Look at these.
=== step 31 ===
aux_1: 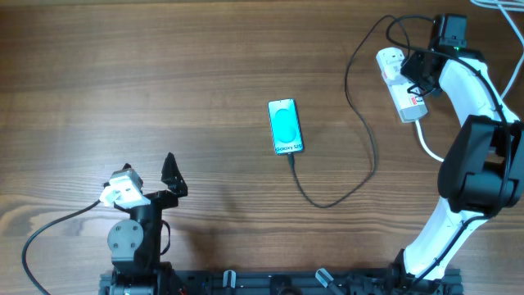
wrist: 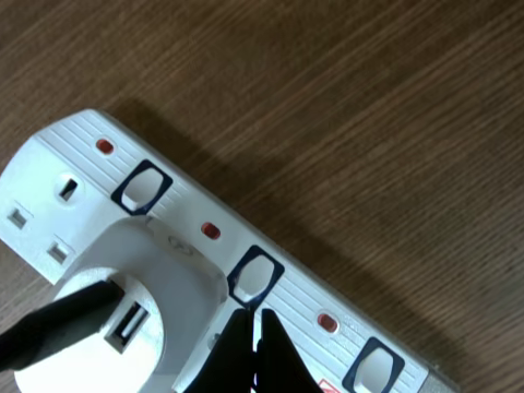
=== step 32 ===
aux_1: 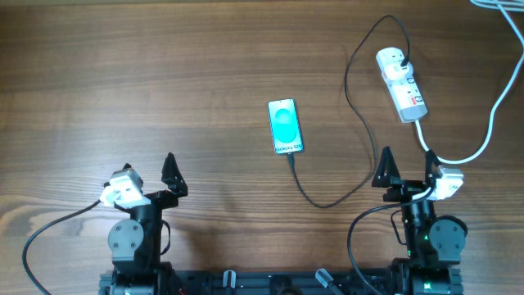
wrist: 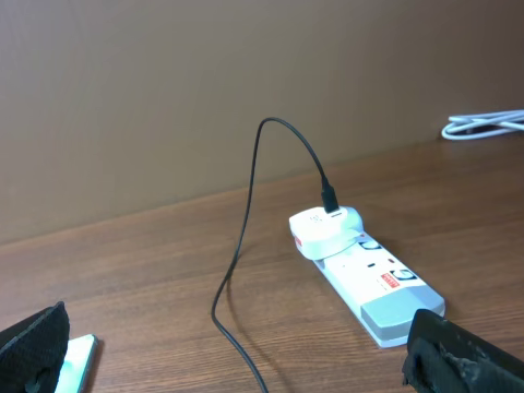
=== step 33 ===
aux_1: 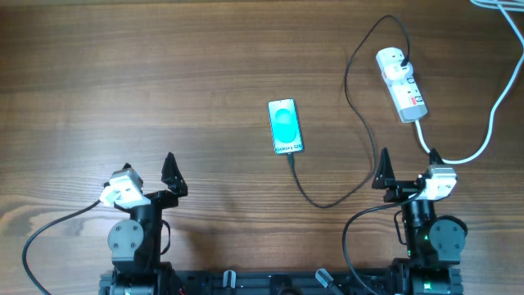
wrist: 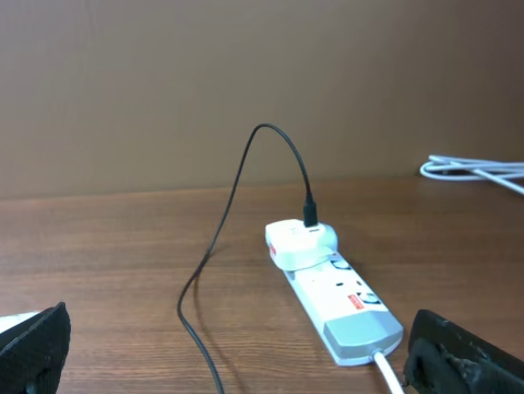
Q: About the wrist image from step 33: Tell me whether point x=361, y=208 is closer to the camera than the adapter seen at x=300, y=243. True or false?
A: False
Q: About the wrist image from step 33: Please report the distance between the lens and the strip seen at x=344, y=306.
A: 12.7 inches
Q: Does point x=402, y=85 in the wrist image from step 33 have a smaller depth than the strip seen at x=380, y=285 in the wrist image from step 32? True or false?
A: False
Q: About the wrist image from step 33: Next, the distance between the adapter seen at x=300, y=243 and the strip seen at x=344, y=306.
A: 2.9 inches
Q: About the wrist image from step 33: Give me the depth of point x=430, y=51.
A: 22.5 inches
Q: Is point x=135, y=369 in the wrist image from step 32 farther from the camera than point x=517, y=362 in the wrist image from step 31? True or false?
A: True
